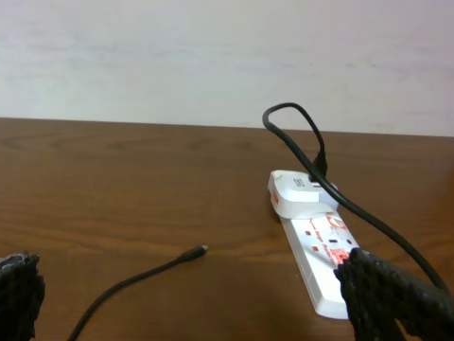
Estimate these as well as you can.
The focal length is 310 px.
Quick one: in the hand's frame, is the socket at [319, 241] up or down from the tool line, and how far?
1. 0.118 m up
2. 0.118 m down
2.
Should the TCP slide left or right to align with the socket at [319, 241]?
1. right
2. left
1.
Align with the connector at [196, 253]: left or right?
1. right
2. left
1.
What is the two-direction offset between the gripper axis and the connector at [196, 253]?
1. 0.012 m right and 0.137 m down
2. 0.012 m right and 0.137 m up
1.
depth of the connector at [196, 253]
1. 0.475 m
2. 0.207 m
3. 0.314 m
3.
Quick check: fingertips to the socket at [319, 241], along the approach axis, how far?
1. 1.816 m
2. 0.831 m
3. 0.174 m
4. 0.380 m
3.
